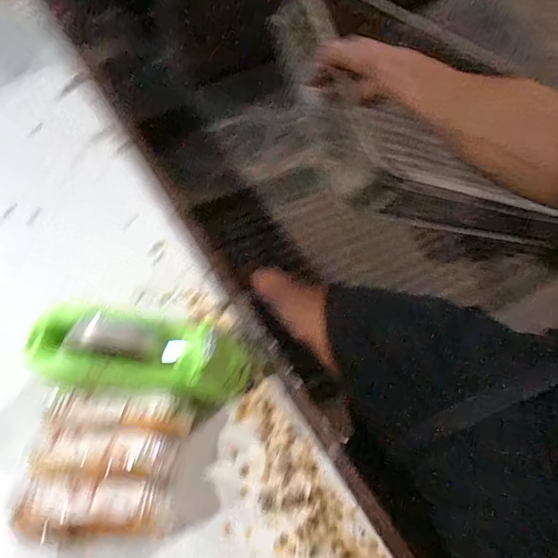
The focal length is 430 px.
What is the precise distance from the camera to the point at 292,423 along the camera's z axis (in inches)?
18.58

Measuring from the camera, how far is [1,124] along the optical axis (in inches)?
28.29

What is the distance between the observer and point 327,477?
0.448 metres

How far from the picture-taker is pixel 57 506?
0.378 m

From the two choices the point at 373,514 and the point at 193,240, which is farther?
the point at 193,240

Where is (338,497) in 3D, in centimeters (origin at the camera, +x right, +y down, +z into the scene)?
(6.0, 22.2, 44.0)

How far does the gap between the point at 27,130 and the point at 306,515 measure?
2.305ft

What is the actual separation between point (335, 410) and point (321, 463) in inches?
2.32

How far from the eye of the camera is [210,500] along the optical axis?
17.45 inches

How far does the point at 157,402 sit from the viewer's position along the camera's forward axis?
16.56 inches

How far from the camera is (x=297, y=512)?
1.428ft

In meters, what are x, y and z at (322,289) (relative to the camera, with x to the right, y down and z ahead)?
(0.059, 0.014, 0.585)

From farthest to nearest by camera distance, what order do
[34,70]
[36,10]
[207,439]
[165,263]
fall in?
[36,10]
[34,70]
[165,263]
[207,439]

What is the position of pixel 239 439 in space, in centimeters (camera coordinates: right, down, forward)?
(-4.3, 17.4, 46.8)

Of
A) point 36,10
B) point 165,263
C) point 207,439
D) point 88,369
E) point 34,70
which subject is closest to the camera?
point 88,369

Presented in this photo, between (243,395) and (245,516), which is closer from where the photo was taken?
(245,516)

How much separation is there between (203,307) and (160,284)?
71 millimetres

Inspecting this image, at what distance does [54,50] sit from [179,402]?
0.693m

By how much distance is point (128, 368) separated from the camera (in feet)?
1.376

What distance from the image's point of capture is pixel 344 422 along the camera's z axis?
47.7 cm

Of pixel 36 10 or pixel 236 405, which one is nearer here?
pixel 236 405

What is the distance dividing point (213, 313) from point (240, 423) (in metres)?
0.132

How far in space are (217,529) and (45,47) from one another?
2.699 ft
